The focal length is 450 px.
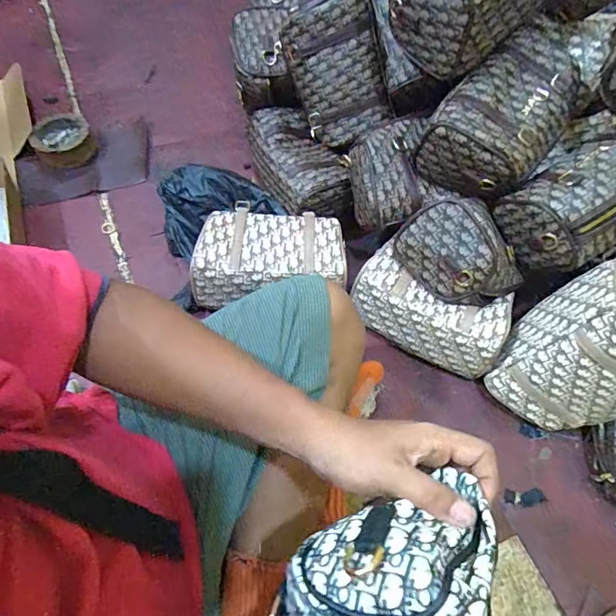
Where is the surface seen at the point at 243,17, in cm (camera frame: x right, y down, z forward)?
(-11.3, -50.9, 79.4)

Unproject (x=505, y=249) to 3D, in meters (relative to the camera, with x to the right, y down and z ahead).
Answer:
(0.273, -0.081, 0.625)

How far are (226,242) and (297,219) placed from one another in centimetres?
12.0

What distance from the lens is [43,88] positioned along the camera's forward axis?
3.699ft

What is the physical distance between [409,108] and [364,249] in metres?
0.26

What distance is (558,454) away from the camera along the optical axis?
0.66m

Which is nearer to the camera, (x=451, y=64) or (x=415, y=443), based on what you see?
(x=415, y=443)

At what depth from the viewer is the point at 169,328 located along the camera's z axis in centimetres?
35.7

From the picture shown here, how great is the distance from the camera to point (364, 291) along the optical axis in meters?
0.67

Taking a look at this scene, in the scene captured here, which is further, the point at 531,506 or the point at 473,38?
the point at 531,506

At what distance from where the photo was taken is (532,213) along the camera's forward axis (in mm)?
586

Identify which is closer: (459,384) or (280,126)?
(459,384)

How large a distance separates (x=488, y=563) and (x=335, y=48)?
722 mm

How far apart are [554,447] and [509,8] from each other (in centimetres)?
60.4

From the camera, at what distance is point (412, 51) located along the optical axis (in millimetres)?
640

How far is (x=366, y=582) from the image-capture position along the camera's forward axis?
25.4 centimetres

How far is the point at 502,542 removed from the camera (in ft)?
1.99

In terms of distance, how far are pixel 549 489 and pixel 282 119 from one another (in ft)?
2.48

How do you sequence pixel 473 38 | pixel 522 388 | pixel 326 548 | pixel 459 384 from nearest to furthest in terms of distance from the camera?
1. pixel 326 548
2. pixel 473 38
3. pixel 522 388
4. pixel 459 384

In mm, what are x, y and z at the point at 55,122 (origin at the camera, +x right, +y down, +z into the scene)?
(-524, -385, 938)

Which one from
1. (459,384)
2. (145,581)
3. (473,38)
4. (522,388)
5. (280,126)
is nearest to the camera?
(145,581)

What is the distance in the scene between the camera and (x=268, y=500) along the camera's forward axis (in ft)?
1.60

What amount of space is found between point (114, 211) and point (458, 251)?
2.117ft
